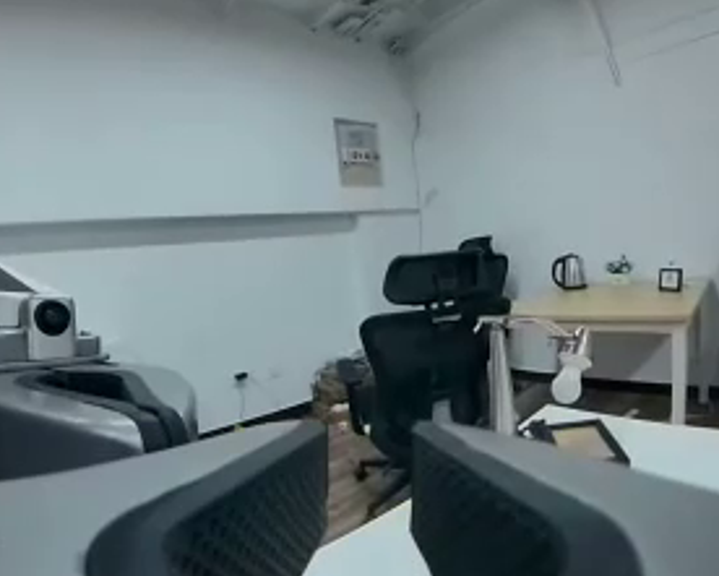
How much depth separates pixel (446, 363) from pixel (149, 327)?
A. 3.04 m
B. 5.53 m
C. 0.92 m
D. 1.67 m
C. 0.92 m
Tell me the distance between pixel (629, 19) and pixel (446, 363).
A. 1.44 m
B. 2.42 m
B. 2.42 m
Order pixel (105, 261) and pixel (306, 79) by distance to the camera: which is closest?
A. pixel (105, 261)
B. pixel (306, 79)
A. pixel (105, 261)
Say how far pixel (389, 165) is from pixel (149, 327).
A. 4.29 m
B. 2.27 m
B. 2.27 m
Which is closer to where the photo was taken from, pixel (389, 165) or pixel (545, 87)?
A. pixel (545, 87)
B. pixel (389, 165)
A. pixel (545, 87)
i need the depth for pixel (629, 19)
A. 3.19 m
B. 1.83 m
C. 5.57 m
B. 1.83 m
How far from pixel (105, 261) is pixel (306, 79)?
A. 1.26 m
B. 1.94 m
B. 1.94 m
